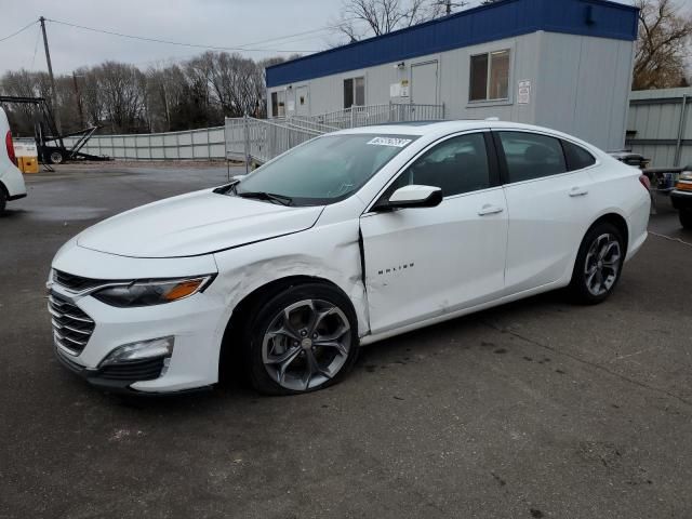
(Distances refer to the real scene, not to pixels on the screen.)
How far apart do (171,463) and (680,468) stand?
241 cm

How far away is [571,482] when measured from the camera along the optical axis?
262 cm

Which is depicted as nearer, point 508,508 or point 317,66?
point 508,508

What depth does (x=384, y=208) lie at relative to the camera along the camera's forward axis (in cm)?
360

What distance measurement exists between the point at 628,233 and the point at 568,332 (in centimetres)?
130

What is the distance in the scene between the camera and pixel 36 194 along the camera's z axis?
1462cm

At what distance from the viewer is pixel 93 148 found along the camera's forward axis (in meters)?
44.0

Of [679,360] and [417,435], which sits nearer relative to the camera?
[417,435]

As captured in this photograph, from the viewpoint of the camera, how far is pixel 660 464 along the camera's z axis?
109 inches

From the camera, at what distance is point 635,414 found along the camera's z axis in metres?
3.22

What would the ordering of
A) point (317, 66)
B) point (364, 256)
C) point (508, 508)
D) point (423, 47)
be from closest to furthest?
1. point (508, 508)
2. point (364, 256)
3. point (423, 47)
4. point (317, 66)

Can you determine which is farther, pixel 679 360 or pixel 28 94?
pixel 28 94

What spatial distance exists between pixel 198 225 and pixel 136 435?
1.18 meters

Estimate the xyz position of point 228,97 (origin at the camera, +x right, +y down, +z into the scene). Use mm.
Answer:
(-13307, -18335, 65812)

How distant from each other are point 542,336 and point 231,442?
252cm

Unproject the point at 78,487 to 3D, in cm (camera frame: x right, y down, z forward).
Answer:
(-121, 103, 262)

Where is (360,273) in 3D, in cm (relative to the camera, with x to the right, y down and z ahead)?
(9, 8, 353)

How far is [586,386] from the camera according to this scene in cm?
355

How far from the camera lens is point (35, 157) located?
22.0 m

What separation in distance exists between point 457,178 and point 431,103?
39.1ft

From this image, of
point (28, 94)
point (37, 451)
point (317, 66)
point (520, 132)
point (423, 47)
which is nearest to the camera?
point (37, 451)

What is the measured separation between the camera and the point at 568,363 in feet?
12.8

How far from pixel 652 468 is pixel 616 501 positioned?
36cm
